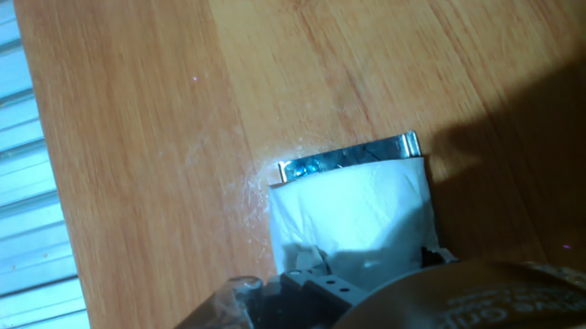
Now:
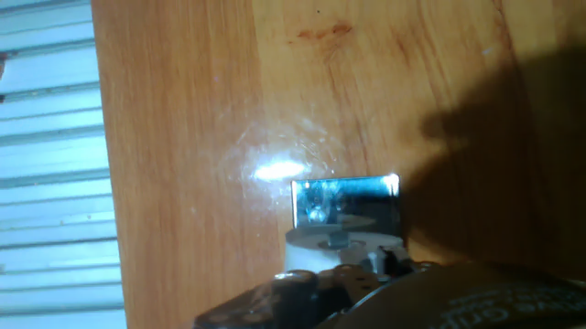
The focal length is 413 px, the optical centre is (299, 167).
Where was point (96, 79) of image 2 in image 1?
[30, 84]
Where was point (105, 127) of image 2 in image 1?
[46, 139]
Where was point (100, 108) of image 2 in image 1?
[38, 118]
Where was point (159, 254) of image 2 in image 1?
[131, 286]
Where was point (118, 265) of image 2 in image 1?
[85, 309]
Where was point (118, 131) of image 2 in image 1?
[61, 141]
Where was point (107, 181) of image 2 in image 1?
[58, 205]
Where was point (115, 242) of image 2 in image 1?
[77, 281]
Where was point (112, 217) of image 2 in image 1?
[69, 251]
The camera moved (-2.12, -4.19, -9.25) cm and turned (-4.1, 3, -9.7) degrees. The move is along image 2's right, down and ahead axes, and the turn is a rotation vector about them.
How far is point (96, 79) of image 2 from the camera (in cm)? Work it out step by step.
Match in image 1: (30, 84)
Lens distortion: small
With the camera's turn undone = (30, 84) rotated by (4.1, -3, 9.7) degrees = (14, 0)
Shift in x = 14 − 96 = -82 px
Pixels from centre = 14 − 299 = -285 px
Depth = (focal length × move right − pixels from centre × move ahead) ÷ shift = (413 × (-2.12) − (-285) × (-9.25)) ÷ (-82) = (-875.56 − 2636.25) ÷ (-82) = -3511.81 ÷ (-82) = 42.8 cm
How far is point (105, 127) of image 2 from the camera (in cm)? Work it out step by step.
Match in image 1: (46, 139)
Lens distortion: small
With the camera's turn undone = (46, 139) rotated by (4.1, -3, 9.7) degrees = (24, 62)
Shift in x = 24 − 105 = -81 px
Pixels from centre = 24 − 299 = -275 px
Depth = (focal length × move right − pixels from centre × move ahead) ÷ shift = (413 × (-2.12) − (-275) × (-9.25)) ÷ (-81) = (-875.56 − 2543.75) ÷ (-81) = -3419.31 ÷ (-81) = 42.2 cm
